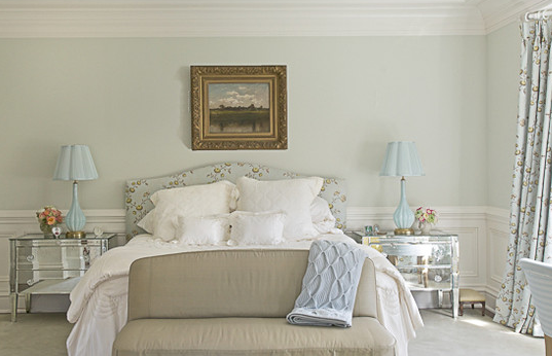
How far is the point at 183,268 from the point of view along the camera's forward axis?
3.52 m

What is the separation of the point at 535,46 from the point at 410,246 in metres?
1.94

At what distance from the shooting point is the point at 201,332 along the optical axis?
10.3 feet

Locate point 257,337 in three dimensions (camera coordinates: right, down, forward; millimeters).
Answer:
(-95, 804, 3100)

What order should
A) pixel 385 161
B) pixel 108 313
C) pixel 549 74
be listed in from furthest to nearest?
pixel 385 161, pixel 549 74, pixel 108 313

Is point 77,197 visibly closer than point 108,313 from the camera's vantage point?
No

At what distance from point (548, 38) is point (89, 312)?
12.8ft

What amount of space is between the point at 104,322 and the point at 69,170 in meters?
1.91

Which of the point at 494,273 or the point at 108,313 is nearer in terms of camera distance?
the point at 108,313

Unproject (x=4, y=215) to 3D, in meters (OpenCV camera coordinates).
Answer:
(-2.53, 0.35, 5.62)

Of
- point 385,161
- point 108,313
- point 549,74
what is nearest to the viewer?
point 108,313

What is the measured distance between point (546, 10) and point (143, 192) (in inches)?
148

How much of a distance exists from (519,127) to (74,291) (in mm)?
3657

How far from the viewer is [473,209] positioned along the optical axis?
19.4 ft

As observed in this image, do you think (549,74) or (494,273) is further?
(494,273)

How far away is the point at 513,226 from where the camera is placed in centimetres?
510

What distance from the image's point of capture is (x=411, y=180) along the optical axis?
589 cm

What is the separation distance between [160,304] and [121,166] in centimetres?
250

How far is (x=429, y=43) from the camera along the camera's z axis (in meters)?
5.83

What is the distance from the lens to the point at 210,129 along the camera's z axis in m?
5.72

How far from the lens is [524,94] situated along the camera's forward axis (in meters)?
5.00

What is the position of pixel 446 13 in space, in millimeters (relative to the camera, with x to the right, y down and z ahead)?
(1607, -1550, 5756)

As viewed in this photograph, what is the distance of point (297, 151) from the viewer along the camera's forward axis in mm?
5799
